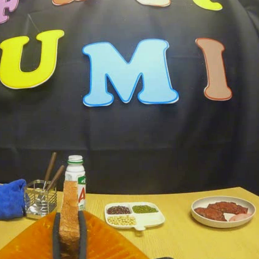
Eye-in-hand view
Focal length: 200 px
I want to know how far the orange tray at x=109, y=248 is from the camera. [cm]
Measured from the camera, the orange tray at x=109, y=248 is 8.9cm away.
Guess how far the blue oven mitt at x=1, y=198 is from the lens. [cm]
The camera depth at the blue oven mitt at x=1, y=198 is 40.0cm.
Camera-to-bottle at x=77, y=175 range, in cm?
The bottle at x=77, y=175 lies at roughly 46.8cm from the camera.
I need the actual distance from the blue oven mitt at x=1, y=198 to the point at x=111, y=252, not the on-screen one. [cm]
distance from the blue oven mitt at x=1, y=198 to the point at x=111, y=252 is roughly 45.7cm
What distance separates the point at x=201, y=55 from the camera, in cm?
The point at x=201, y=55 is at a depth of 75.9cm.
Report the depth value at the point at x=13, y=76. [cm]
Seen from the camera, the point at x=13, y=76 lies at a depth of 70.9cm.
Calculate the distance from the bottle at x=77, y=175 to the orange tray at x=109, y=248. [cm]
The bottle at x=77, y=175 and the orange tray at x=109, y=248 are 40.2cm apart.
